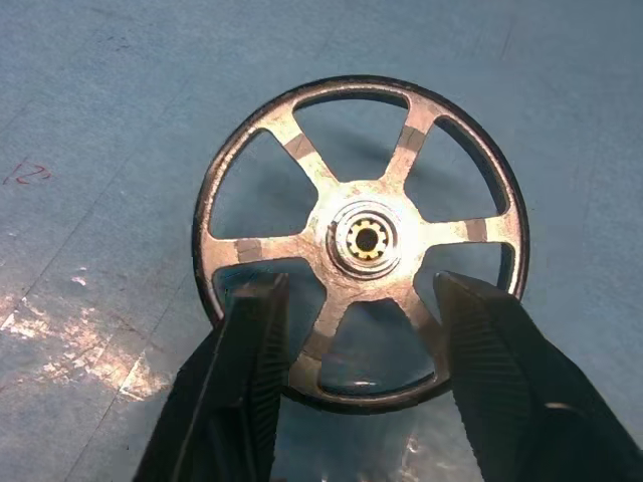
Q1. I'm checking: the spot at pixel <278, 353> further than 4 centimeters from the camera?
A1. yep

Q2. How far is the spot at pixel <297, 380> from me, looking through this camera?
A2. 9.7 centimeters

Q3. Distance between the spot at pixel <278, 353> and the spoked rotor at <361, 242> please
A3. 3.4 centimeters

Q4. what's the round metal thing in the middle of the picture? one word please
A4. wheel

Q5. How far is the spot at pixel <329, 23> from where the picture was taken?
A5. 16.7 centimeters

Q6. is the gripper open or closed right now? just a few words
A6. open, jaws spread apart

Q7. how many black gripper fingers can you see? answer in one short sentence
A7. there are two black gripper fingers.

